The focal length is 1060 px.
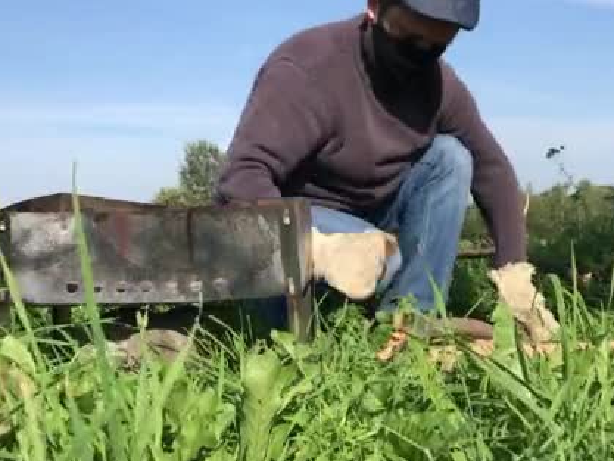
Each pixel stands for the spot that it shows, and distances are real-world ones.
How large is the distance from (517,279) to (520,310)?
0.29 meters

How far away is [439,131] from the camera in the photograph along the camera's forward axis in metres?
3.38

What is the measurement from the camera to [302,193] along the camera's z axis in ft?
10.5

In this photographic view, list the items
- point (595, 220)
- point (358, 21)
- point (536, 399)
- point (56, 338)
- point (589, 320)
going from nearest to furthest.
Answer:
point (536, 399)
point (589, 320)
point (56, 338)
point (358, 21)
point (595, 220)

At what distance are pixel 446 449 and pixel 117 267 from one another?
42.8 inches

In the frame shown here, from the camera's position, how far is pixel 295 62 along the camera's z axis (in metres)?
2.99

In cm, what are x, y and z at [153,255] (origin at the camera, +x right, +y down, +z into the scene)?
(-33, 5, 227)

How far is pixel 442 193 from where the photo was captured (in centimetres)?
322

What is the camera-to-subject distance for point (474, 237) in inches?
270

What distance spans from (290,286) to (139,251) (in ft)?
1.10

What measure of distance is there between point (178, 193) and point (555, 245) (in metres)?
3.72

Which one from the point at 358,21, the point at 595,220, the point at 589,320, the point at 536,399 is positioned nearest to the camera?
the point at 536,399

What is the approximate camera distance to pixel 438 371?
1.75 metres

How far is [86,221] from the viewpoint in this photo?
2267mm

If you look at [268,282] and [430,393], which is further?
[268,282]

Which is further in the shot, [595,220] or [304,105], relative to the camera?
[595,220]

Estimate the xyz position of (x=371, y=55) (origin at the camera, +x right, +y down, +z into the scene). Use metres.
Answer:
(0.19, -0.51, 3.10)

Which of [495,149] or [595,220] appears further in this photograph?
[595,220]

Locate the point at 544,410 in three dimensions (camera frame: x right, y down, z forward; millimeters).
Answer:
(288, 218, 1290)

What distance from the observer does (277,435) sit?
1.49 meters

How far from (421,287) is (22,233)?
4.49 ft

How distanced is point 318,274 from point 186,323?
349 mm

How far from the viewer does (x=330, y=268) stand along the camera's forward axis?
8.13 ft
